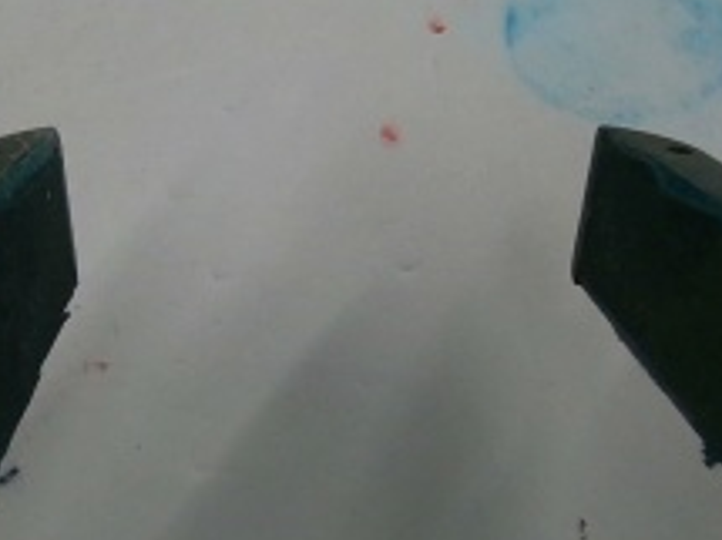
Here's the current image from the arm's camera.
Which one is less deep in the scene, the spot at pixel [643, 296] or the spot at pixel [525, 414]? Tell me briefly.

I'd say the spot at pixel [643, 296].

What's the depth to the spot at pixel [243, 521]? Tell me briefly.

Estimated at 0.122 m.

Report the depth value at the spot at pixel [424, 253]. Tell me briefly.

I'd say 0.138 m.

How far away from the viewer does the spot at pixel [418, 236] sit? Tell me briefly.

Somewhere near 0.140 m.

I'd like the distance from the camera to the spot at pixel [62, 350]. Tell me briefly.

0.138 m or so.

